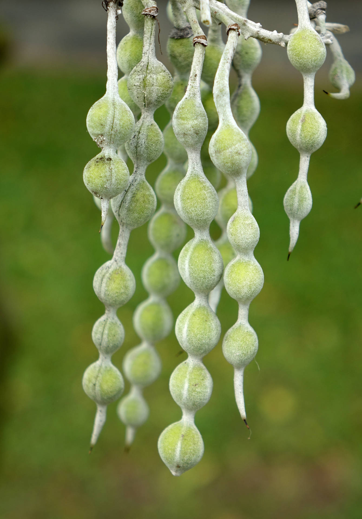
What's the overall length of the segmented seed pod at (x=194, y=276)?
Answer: 11.0 cm
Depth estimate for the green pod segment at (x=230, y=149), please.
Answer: 17.9 cm
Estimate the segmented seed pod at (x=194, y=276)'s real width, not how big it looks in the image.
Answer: 1.0 cm
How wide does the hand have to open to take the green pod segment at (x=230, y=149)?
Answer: 0.9 cm
